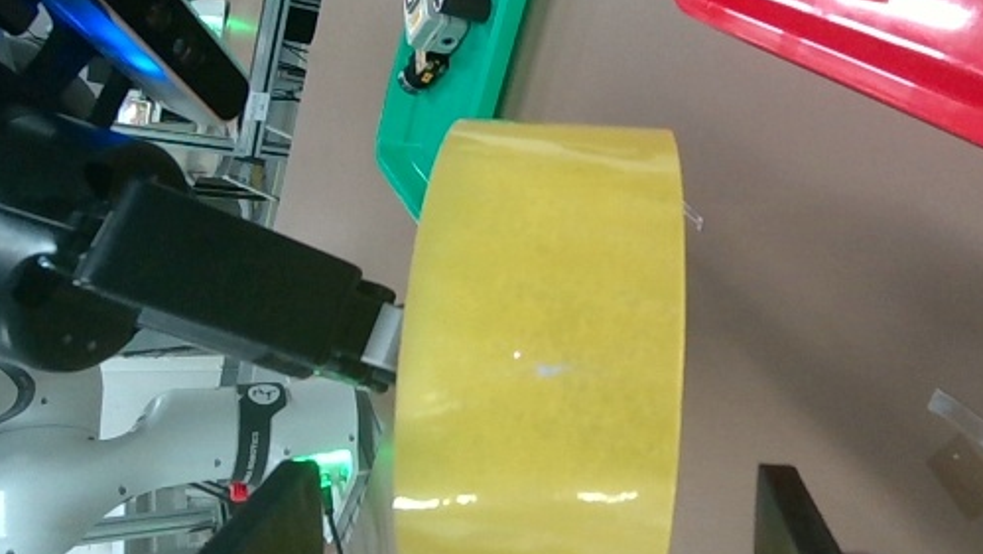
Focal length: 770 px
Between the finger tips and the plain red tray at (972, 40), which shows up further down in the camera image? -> The finger tips
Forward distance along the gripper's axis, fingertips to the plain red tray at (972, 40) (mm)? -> 193 millimetres
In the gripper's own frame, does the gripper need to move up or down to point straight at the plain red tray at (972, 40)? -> Up
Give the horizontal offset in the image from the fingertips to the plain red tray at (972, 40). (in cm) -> Right by 18.2 centimetres
